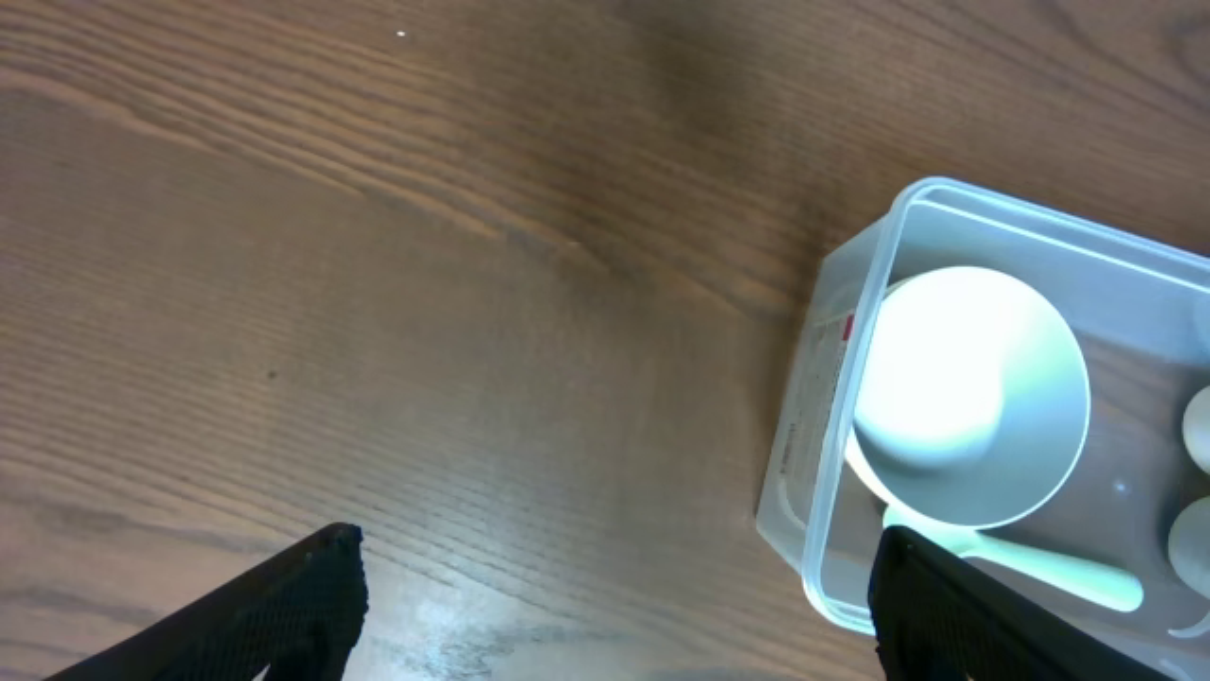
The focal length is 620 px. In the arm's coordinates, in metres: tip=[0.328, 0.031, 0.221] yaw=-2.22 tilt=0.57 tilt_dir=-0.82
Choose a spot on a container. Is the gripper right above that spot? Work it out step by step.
Container: at (1123, 284)
Going straight down, the gripper lands at: (560, 449)
Offset right in the image ~ 0.260 m
Offset up in the image ~ 0.082 m
Image right, in the arm's axes = (cos(yaw), sin(yaw)) = (cos(-2.22), sin(-2.22)) = (-0.605, -0.797)
Image up, in the arm's axes = (-sin(yaw), cos(yaw)) = (0.797, -0.605)
Move = offset right * image right + offset up * image up = 0.260 * (-0.605, -0.797) + 0.082 * (0.797, -0.605) = (-0.092, -0.257) m
Target = tip + move = (0.328, 0.031) + (-0.092, -0.257) = (0.236, -0.226) m
Length of the move = sqrt((-0.092)**2 + (-0.257)**2) = 0.273 m
Lined up (within 0.02 m)? 0.273 >= 0.02, so no
